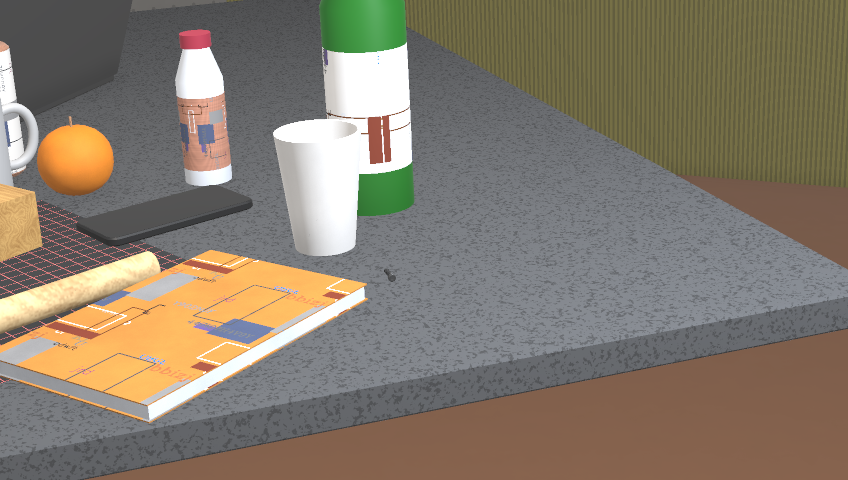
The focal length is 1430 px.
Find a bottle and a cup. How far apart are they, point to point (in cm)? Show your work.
Bottle: at (202, 112), depth ≈ 138.1 cm
Cup: at (320, 183), depth ≈ 117.6 cm
Gap across the image ≈ 14.9 cm
Depth gap = 138.1 − 117.6 = 20.5 cm
Distance = √(gap across the image² + depth gap²) = √(14.9² + 20.5²) = 25.3 cm
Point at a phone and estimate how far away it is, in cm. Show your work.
Pixel: (163, 215)
Opposite edges: (87, 235), (241, 194)
Span in pixels = √((241 − 87)² + (235 − 194)²) = 159 px
Actual span ≈ 15.1 cm
Distance from the camera = focal length × actual span / span in pixels = 1430 × 15.1 / 159 = 135.8 cm
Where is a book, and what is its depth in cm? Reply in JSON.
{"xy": [176, 333], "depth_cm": 102.9}
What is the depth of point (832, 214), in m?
3.91
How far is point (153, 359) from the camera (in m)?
0.99
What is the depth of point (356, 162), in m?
1.19
